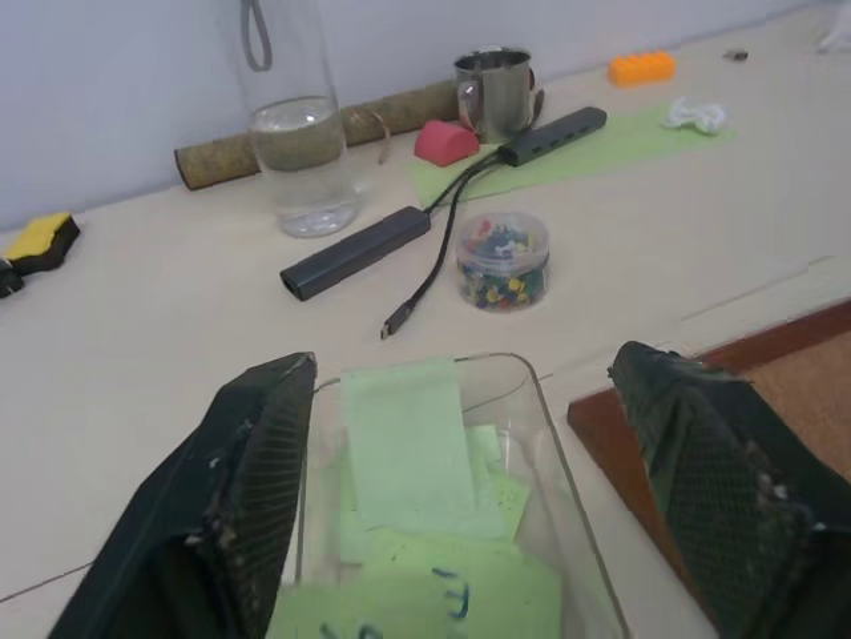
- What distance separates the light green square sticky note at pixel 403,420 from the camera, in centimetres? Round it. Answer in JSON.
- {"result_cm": 23}
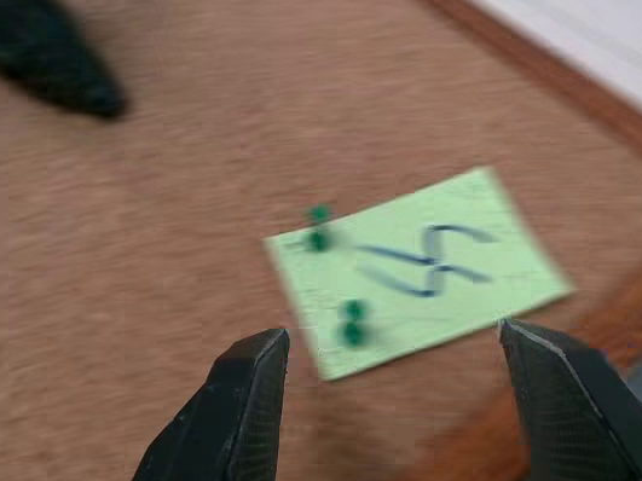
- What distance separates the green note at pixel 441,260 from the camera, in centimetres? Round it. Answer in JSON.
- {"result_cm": 15}
